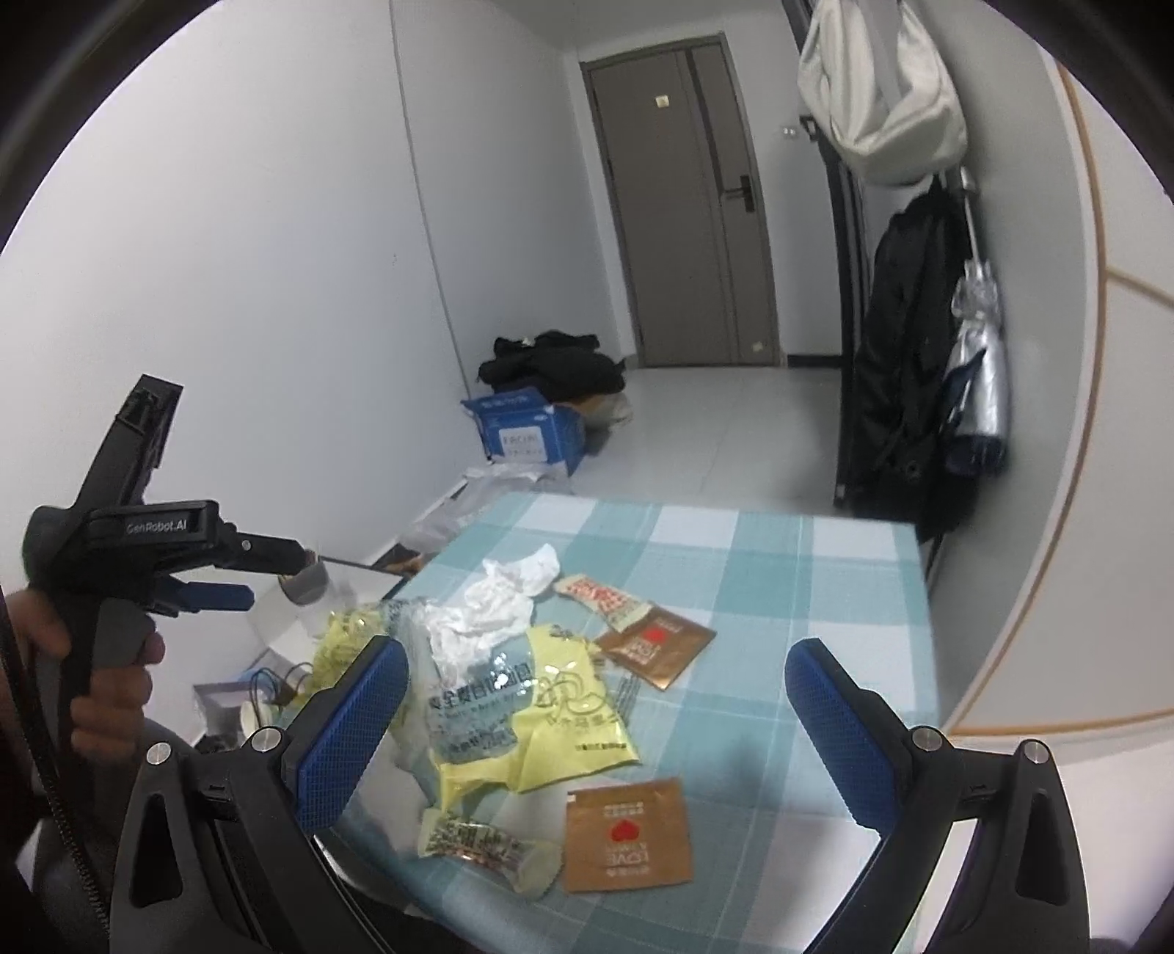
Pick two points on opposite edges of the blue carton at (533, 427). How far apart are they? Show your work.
Real span ≈ 37.7 cm
Edge pixels: (474, 416), (584, 437)
Span in pixels = √((584 − 474)² + (437 − 416)²) = 112 px
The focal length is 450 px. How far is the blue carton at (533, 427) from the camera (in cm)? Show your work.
Depth = focal length × real span ÷ span in pixels = 450 × 37.7 ÷ 112 = 151.5 cm
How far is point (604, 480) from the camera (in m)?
1.427
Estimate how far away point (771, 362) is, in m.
2.247
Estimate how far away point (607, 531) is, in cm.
41.9
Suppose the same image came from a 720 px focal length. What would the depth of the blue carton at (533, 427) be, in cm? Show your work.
Depth = focal length × real span ÷ span in pixels = 720 × 37.7 ÷ 112 = 242.4 cm
